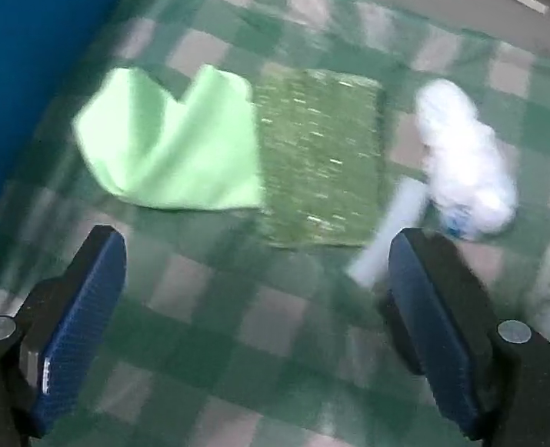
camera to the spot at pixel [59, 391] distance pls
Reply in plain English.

Roughly 0.075 metres from the viewpoint.

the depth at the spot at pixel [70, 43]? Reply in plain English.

Its depth is about 0.293 metres.

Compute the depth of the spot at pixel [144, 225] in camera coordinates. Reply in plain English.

I'd say 0.267 metres.

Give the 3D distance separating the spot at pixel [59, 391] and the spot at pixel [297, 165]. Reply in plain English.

Roughly 0.212 metres in a straight line.

